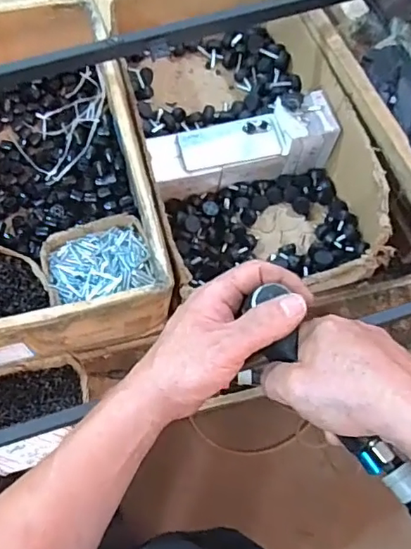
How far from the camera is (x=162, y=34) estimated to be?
0.78 metres

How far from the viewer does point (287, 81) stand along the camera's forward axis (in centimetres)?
99.1

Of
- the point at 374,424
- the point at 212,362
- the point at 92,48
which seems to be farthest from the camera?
the point at 92,48

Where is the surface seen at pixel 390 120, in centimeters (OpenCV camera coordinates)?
(26.6, -22.4, 82.5)

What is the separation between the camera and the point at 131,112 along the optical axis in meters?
0.82

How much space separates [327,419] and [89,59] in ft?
2.05

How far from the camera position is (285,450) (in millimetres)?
1403

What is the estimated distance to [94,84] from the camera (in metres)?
0.95

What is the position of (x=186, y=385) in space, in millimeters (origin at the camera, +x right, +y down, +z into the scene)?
(-15, 81, 396)

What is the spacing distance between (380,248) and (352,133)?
8.43 inches

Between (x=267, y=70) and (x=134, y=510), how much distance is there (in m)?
1.13

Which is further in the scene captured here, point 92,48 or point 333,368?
point 92,48

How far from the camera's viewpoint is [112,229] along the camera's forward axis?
833 millimetres

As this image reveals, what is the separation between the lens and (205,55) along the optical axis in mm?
1052

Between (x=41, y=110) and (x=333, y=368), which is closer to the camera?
(x=333, y=368)

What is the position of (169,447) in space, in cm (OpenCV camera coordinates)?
(-9.7, 46.0, 144.2)

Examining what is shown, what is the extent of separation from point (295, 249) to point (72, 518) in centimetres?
60.8

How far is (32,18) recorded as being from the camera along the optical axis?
0.87m

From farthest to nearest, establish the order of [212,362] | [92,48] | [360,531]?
[360,531] → [92,48] → [212,362]

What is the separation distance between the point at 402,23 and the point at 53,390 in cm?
78.1

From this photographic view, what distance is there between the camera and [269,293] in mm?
419

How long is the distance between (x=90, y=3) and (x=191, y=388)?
699mm
